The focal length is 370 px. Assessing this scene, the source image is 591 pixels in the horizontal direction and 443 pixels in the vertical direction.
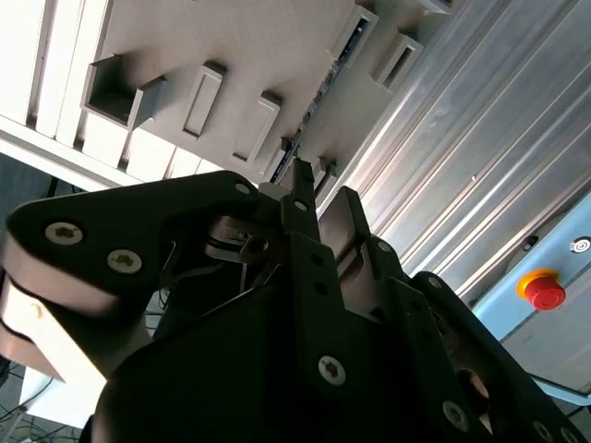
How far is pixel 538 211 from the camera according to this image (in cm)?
33.5

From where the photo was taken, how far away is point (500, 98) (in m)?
0.28

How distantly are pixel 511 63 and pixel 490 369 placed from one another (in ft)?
0.84

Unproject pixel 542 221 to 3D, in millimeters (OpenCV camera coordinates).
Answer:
(232, 2, 339)

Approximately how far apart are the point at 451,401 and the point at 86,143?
1.115ft

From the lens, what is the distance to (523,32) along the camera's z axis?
25.9 cm

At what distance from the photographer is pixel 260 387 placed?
0.07 m

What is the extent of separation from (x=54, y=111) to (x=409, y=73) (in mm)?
290

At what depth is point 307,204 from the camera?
0.13 metres

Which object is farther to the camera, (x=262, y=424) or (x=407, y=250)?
(x=407, y=250)

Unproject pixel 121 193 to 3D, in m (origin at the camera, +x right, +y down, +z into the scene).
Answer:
(-0.042, -0.006, 0.089)

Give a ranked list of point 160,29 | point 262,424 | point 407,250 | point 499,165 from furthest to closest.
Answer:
point 407,250 > point 499,165 > point 160,29 > point 262,424

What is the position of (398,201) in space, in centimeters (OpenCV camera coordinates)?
(9.5, -1.6, 33.6)

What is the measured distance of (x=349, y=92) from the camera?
28.0 cm

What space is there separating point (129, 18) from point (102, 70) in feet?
0.14

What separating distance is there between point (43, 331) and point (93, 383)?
0.60 inches

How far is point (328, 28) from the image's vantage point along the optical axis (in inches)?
10.11

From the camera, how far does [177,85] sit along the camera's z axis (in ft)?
0.92

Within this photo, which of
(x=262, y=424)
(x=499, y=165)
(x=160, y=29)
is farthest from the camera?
(x=499, y=165)

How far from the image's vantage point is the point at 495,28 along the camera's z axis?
258 mm

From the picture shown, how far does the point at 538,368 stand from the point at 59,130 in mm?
535

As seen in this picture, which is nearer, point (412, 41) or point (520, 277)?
point (412, 41)

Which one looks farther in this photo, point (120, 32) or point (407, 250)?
point (407, 250)
